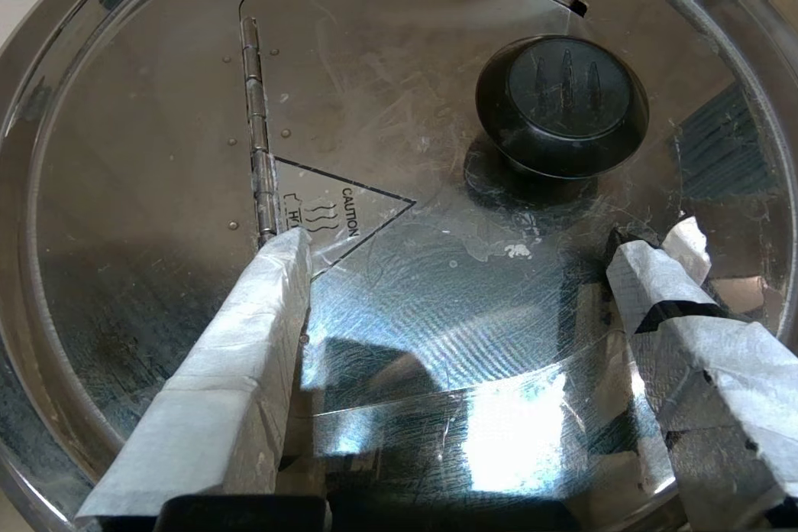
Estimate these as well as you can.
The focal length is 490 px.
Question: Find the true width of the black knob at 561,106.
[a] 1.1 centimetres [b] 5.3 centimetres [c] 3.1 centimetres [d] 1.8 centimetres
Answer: c

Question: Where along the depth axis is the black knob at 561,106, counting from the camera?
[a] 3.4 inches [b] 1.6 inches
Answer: a

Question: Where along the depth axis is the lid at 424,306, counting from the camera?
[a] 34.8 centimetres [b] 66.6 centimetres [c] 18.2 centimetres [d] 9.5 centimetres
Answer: d

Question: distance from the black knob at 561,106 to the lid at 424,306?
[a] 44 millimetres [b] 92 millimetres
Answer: a

